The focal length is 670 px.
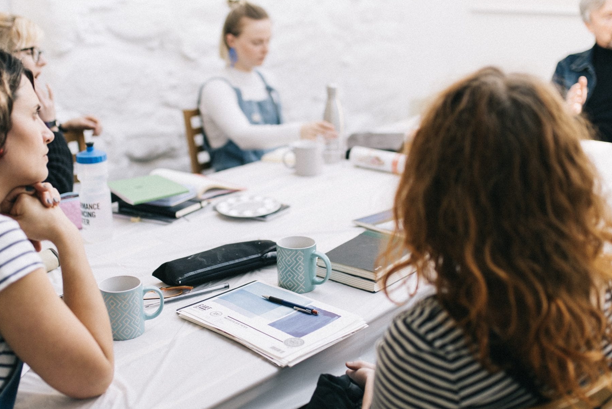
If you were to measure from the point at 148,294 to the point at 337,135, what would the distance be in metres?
1.12

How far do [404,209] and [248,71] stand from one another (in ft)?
6.74

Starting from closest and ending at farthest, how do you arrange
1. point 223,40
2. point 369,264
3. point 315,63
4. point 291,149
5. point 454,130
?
point 454,130 < point 369,264 < point 291,149 < point 223,40 < point 315,63

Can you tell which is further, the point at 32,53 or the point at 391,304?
the point at 32,53

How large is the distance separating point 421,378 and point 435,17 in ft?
12.3

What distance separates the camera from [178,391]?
1.01 meters

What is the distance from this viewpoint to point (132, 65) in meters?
2.91

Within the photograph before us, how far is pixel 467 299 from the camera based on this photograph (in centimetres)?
82

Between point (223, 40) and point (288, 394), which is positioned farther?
point (223, 40)

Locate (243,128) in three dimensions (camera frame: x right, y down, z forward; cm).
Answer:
(-24, -30, 259)

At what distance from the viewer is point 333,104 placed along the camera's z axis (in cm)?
227

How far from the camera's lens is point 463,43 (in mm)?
4223

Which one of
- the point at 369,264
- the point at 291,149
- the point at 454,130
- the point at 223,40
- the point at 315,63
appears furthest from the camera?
the point at 315,63

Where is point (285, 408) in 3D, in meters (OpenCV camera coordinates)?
(-0.03, 0.34, 1.12)

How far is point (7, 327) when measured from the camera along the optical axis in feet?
2.89

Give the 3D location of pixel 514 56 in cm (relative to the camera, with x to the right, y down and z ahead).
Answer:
(123, -87, 400)

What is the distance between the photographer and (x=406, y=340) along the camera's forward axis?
0.82 metres

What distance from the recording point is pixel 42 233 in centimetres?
111

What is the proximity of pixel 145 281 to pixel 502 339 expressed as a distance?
31.3 inches

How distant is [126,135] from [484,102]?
240cm

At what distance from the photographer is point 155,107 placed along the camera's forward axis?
3039 mm

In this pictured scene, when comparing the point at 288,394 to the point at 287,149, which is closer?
the point at 288,394

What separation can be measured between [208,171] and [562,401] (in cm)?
226
